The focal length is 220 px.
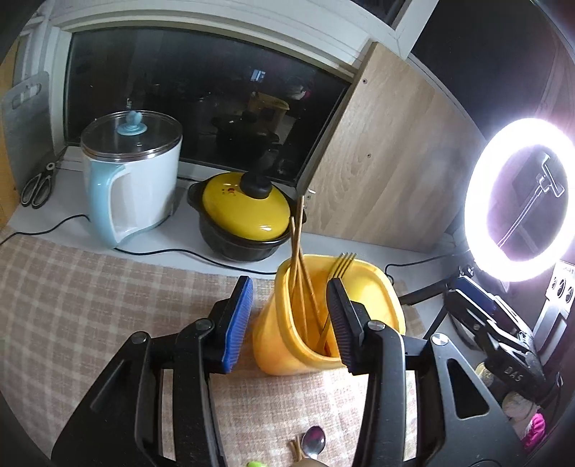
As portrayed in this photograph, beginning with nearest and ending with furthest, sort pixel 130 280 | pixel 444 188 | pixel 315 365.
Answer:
pixel 315 365
pixel 130 280
pixel 444 188

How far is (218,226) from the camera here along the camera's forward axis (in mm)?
294

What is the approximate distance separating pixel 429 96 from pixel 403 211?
0.291 metres

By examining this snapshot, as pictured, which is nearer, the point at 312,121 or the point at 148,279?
the point at 148,279

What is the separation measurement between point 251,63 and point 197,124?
16.4 centimetres

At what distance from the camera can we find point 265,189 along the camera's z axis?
1.056 ft

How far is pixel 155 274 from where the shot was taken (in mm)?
272

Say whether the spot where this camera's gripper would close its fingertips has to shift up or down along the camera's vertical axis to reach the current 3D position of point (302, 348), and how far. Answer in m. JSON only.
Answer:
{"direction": "down", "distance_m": 0.057}

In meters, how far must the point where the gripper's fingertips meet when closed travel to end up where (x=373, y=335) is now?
0.068

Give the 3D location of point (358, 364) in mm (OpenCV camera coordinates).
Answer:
(24, 47, 63)

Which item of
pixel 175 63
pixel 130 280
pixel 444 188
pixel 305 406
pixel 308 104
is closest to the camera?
pixel 305 406

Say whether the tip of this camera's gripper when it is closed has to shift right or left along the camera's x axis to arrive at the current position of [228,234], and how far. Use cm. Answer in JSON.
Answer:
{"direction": "left", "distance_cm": 8.1}

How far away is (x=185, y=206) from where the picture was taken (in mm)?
388

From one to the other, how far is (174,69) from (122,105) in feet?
0.456

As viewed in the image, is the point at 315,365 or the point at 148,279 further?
the point at 148,279

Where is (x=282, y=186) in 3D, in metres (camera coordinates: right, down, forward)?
(-0.014, -0.096, 0.521)

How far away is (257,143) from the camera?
0.453 m

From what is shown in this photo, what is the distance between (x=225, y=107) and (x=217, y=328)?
0.421 meters

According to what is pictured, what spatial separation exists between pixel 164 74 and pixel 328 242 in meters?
0.496

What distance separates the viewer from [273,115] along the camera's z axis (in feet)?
1.345

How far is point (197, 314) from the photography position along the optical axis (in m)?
0.262

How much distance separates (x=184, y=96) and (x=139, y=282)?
1.122 ft

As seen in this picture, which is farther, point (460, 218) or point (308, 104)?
point (460, 218)

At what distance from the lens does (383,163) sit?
1.338 ft

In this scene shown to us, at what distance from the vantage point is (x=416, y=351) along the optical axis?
60 mm

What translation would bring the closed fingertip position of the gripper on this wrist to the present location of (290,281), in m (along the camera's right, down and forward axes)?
(0.002, 0.013, 0.063)

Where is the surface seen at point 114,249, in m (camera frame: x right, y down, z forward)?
(-0.265, 0.033, 0.261)
